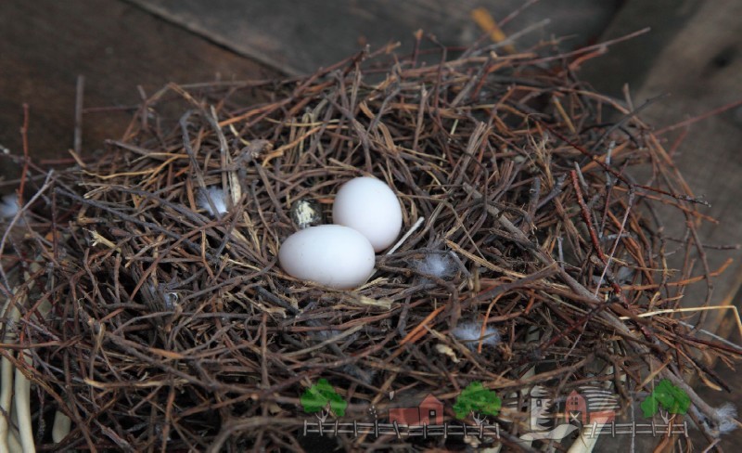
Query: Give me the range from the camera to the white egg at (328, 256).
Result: The camera is 40.7 cm from the white egg at (328, 256).
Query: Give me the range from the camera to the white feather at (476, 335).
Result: The camera is 37.4 cm from the white feather at (476, 335).
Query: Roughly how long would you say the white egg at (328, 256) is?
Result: My estimate is 3.9 cm.
